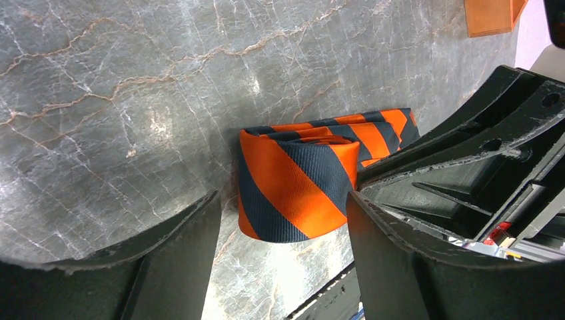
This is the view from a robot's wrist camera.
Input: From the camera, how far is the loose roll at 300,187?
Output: 5.9 inches
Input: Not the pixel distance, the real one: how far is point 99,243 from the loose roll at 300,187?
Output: 3.9 inches
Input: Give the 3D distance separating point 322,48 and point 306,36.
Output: 0.7 inches
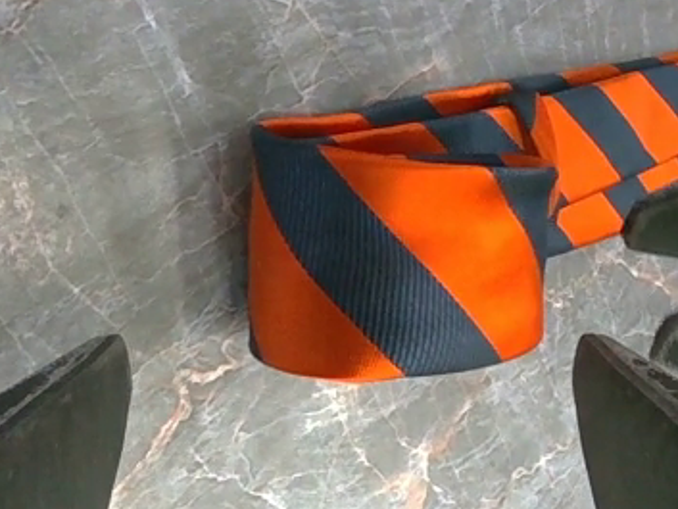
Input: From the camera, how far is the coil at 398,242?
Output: 6.8 inches
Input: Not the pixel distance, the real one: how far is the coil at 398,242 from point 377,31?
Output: 3.0 inches
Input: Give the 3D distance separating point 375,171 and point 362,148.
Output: 1.5 inches
